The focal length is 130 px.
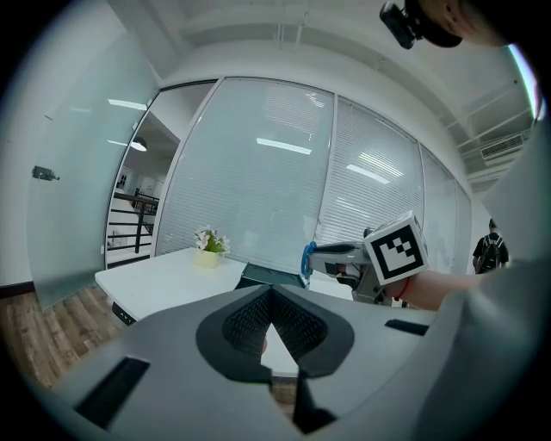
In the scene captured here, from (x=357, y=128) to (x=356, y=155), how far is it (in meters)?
0.303

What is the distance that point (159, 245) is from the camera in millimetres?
814

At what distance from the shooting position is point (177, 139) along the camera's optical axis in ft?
6.058

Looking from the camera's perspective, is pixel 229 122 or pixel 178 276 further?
pixel 229 122

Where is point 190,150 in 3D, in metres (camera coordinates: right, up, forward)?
(-0.666, 0.558, 0.847)

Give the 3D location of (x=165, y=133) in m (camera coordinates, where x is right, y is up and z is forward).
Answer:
(-1.912, 1.538, 1.608)

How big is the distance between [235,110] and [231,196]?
761 millimetres

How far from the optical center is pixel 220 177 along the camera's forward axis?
843mm

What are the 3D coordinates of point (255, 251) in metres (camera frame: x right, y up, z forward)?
(-0.129, -0.198, 0.828)

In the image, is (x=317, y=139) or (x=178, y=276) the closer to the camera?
(x=178, y=276)

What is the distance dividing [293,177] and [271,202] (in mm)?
226

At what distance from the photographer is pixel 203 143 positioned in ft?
2.794

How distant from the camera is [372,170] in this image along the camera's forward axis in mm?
876

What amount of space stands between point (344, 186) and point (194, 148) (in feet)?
3.887

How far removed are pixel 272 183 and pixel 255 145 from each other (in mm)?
314

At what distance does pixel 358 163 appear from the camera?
874 mm

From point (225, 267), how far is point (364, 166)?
3.990 feet

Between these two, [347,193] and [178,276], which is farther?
[347,193]

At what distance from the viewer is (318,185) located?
849mm

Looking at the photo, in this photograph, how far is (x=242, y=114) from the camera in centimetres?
86.7

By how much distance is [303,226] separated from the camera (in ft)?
2.744
